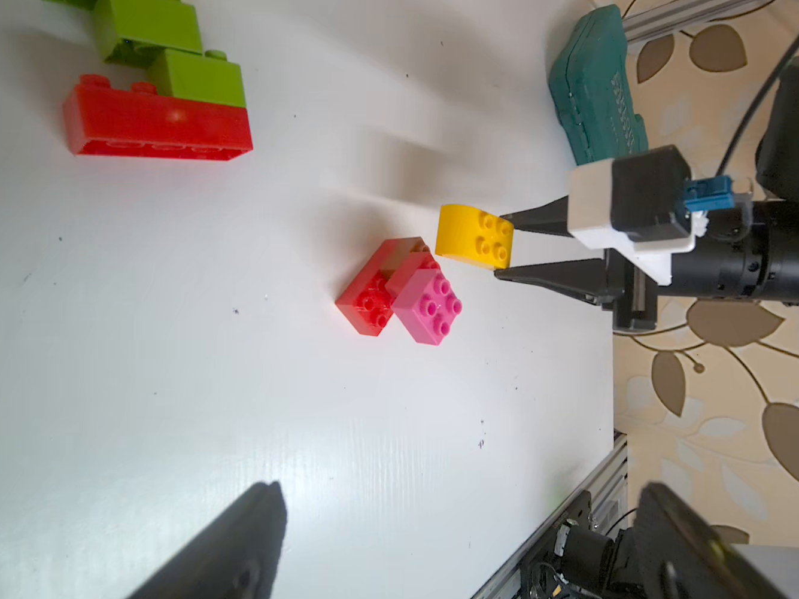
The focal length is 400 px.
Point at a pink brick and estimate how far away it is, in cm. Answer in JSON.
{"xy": [428, 306], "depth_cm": 26.0}
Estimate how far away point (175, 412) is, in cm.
20.1
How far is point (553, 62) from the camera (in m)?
0.534
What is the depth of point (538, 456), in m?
0.499
